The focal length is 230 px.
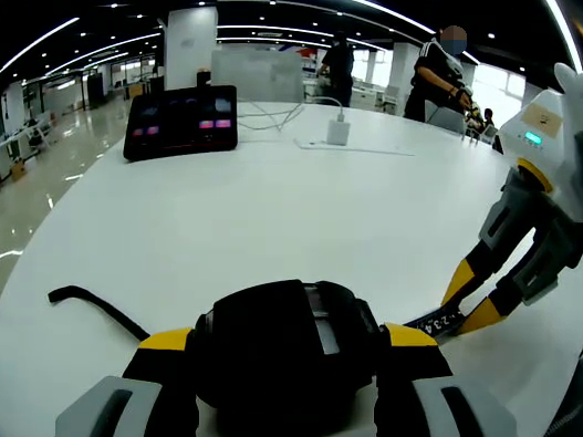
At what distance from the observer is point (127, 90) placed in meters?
3.688

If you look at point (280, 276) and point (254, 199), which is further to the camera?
point (254, 199)

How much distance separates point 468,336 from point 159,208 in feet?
1.192

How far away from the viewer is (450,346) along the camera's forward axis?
0.462ft

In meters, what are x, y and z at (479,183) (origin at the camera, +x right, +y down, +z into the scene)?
(0.498, -0.097, 0.469)

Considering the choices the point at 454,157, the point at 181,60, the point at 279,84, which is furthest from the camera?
the point at 181,60

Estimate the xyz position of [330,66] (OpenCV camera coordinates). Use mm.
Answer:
(456, -1830, 2372)

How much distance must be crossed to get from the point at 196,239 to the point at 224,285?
6.7 centimetres

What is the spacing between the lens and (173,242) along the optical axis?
0.706ft

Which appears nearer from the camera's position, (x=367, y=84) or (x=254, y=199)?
(x=254, y=199)

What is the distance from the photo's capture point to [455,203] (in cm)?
34.8

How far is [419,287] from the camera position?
194mm

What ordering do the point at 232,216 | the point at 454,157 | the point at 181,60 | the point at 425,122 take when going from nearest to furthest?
the point at 232,216, the point at 454,157, the point at 425,122, the point at 181,60

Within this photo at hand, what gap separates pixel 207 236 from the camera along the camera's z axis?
0.229m

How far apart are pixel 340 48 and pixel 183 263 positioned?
9.766 feet

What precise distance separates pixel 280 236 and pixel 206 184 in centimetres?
14.9

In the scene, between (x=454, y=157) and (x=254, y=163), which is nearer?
(x=254, y=163)

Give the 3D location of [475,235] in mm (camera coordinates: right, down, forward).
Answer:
(275, 23, 272)

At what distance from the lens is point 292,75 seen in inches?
38.69

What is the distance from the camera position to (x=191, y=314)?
15.5 centimetres

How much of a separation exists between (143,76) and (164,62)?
0.708m

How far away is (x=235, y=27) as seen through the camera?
14.921 ft

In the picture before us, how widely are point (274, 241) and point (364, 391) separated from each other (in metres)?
0.159
